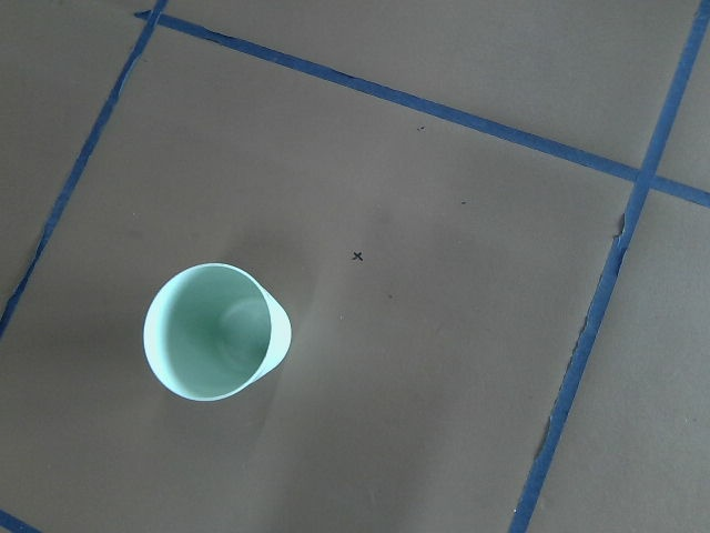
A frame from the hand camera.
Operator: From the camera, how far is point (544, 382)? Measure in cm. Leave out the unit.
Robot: 34.0
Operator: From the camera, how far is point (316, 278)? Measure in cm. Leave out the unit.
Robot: 37.0
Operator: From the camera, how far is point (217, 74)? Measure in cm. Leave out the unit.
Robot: 40.5
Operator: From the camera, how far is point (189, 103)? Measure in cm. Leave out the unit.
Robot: 40.4
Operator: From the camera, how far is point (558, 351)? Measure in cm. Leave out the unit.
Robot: 34.3
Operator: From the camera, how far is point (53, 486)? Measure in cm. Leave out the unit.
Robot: 36.8
